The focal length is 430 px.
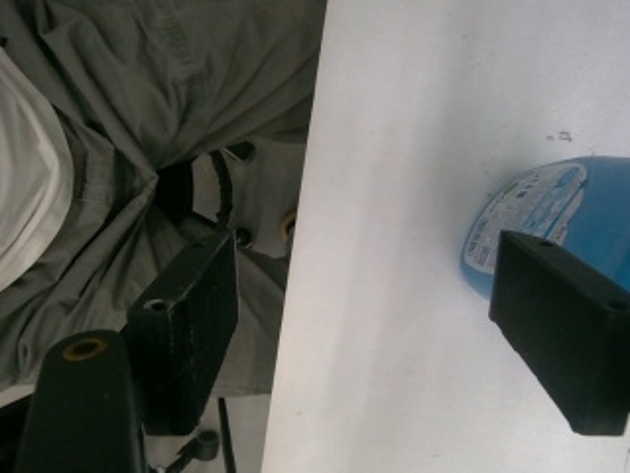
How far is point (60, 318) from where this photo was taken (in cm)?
40.1

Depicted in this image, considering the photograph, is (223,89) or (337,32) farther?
(223,89)

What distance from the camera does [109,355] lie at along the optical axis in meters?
0.067

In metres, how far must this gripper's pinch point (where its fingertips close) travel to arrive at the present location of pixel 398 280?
0.171

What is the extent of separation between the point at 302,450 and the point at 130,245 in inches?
9.99

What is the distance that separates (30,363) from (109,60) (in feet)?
0.951

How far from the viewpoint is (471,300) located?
0.274m

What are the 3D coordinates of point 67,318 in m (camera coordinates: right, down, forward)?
(-0.227, 0.075, 0.398)

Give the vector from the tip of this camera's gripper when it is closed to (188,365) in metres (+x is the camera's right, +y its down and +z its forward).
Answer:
(-0.034, 0.016, -0.037)

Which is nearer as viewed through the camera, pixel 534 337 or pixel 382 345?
pixel 534 337

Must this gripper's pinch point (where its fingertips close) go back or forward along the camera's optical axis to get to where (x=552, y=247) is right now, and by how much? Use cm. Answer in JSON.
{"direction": "back", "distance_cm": 2.3}

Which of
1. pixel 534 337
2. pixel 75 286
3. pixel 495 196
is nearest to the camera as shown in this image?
pixel 534 337

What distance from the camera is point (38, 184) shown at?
370 mm

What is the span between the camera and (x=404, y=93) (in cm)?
27.0

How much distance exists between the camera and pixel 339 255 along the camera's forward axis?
0.911 ft

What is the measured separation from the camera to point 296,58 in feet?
1.287

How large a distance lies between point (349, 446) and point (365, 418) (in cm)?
2.2

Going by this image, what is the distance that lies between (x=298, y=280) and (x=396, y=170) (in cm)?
9.5

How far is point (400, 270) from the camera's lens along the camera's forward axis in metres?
0.276

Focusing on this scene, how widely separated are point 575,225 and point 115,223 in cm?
38.7

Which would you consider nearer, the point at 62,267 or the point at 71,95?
the point at 71,95

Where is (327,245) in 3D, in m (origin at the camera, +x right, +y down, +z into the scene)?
(0.009, 0.006, 0.278)

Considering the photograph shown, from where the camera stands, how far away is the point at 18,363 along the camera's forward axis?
417 mm

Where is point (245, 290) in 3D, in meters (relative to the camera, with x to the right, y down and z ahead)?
(-0.065, 0.051, 0.404)

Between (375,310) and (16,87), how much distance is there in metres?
0.339

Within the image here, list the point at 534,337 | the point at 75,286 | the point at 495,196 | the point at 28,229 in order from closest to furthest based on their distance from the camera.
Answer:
1. the point at 534,337
2. the point at 495,196
3. the point at 28,229
4. the point at 75,286

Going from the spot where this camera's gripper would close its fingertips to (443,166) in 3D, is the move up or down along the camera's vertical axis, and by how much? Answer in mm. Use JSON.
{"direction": "up", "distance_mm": 51}
